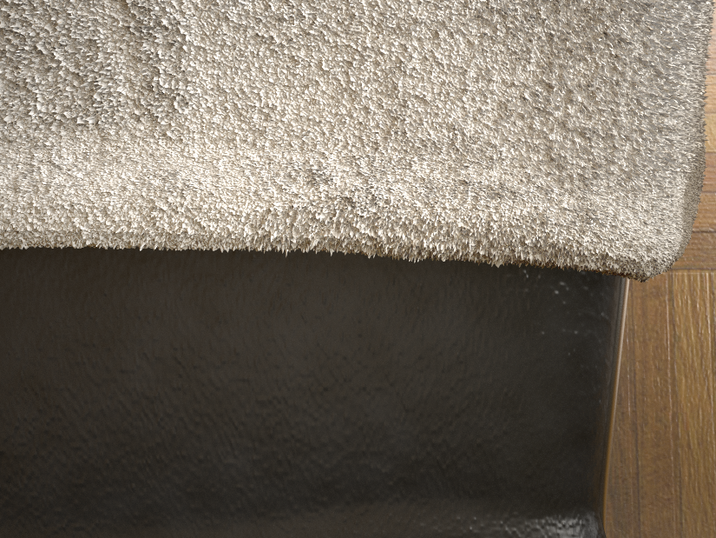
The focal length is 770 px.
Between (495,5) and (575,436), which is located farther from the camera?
(575,436)

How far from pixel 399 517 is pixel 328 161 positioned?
7.6 inches

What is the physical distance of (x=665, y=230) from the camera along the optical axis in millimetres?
319

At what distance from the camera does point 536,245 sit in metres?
0.31

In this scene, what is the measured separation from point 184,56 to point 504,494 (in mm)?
259

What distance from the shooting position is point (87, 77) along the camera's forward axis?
0.97 ft

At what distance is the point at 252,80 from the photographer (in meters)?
0.29

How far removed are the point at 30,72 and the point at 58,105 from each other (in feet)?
0.05

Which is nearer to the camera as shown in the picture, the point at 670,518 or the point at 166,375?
the point at 166,375

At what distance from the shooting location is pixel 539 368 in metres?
0.36

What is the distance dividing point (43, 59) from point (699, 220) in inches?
24.3

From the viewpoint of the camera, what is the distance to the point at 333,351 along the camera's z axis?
36 centimetres

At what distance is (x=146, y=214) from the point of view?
0.31m

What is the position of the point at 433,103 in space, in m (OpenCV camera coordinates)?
(0.03, -0.06, 0.29)

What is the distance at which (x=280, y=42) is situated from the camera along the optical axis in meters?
0.29

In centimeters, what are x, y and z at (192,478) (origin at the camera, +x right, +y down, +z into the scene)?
(-8, 10, 39)

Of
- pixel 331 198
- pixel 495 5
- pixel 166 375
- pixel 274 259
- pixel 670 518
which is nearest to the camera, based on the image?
pixel 495 5

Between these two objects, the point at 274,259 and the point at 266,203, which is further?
the point at 274,259

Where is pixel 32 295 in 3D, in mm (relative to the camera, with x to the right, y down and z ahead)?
(-148, 11, 355)

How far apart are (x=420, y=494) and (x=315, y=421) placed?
7 centimetres

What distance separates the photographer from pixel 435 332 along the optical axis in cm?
36

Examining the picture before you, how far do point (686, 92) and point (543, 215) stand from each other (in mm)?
81

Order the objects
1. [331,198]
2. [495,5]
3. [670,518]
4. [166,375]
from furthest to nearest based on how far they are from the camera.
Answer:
[670,518]
[166,375]
[331,198]
[495,5]
